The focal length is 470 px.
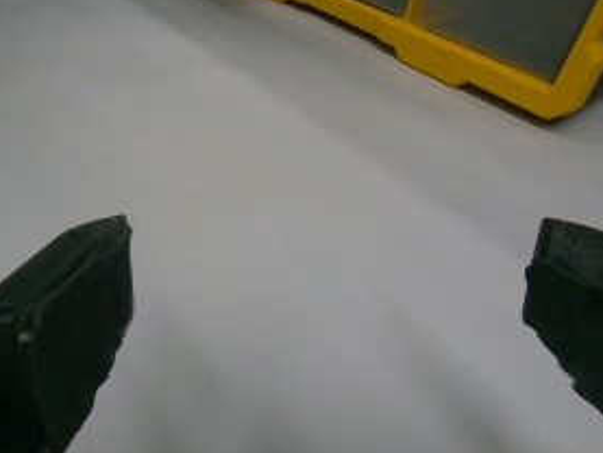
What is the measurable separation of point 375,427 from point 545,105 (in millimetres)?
240

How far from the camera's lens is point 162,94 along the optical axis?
0.912 ft

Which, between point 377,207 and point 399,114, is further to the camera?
point 399,114

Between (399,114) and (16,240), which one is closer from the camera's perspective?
(16,240)

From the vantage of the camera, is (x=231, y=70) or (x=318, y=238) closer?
(x=318, y=238)

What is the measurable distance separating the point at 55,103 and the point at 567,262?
0.261 m

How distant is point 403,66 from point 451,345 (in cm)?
24.8

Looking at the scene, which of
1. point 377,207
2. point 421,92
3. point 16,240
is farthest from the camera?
point 421,92

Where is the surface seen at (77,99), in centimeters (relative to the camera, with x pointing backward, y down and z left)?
(-26.2, -7.3, 12.8)

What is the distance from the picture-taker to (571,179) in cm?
26.8

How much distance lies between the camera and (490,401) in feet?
0.516

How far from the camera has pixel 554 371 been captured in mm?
170

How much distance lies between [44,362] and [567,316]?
0.276 feet

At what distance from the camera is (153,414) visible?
0.137 metres

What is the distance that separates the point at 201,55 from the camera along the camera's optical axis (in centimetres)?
32.7

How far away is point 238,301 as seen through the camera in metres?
0.172

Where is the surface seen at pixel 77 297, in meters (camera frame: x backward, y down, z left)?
(-0.071, 0.011, 0.034)

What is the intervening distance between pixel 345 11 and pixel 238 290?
0.974 ft

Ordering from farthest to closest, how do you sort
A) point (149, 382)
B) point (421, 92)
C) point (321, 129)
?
1. point (421, 92)
2. point (321, 129)
3. point (149, 382)

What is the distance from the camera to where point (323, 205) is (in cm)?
22.1

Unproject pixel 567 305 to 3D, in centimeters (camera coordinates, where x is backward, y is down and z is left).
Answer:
(-8.4, 1.4, -4.6)

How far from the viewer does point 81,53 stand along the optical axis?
12.06 inches

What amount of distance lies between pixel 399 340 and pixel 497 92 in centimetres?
21.6
